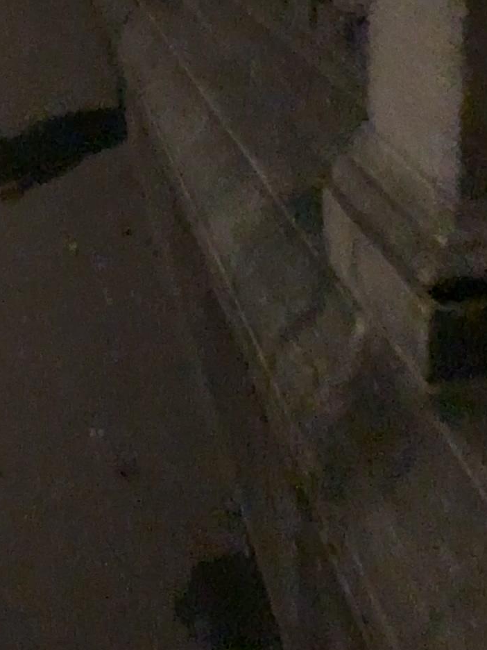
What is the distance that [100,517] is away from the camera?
2095 millimetres

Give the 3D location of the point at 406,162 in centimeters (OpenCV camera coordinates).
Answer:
(19, -19, 128)

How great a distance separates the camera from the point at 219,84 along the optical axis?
2.65m

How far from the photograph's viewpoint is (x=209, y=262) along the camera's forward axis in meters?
2.02

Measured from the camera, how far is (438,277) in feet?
4.01

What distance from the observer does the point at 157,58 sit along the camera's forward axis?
3.25 metres

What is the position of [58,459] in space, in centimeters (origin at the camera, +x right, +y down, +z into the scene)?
(-38, 28, 227)

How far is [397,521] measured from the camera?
116cm

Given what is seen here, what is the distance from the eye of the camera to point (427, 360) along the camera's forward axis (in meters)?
1.23

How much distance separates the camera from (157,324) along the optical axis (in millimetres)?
2734

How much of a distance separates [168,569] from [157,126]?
1.22 m

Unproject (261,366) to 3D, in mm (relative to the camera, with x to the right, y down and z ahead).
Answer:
(26, 61, 1666)

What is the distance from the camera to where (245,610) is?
6.17 feet
